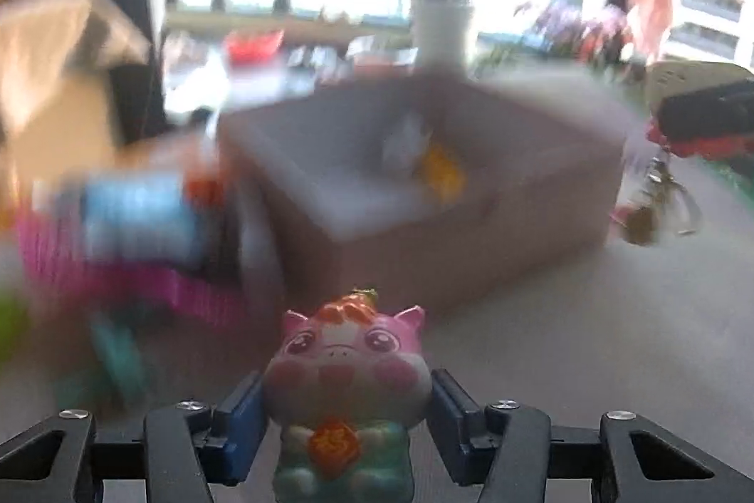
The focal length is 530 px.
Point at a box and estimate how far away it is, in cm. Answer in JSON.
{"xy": [542, 179], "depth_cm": 25.5}
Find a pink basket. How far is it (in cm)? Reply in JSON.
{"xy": [48, 243], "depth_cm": 24.6}
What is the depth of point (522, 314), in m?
0.263
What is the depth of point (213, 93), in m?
2.331
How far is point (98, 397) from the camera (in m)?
0.226
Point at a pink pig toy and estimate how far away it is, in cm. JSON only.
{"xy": [348, 378], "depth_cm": 11.8}
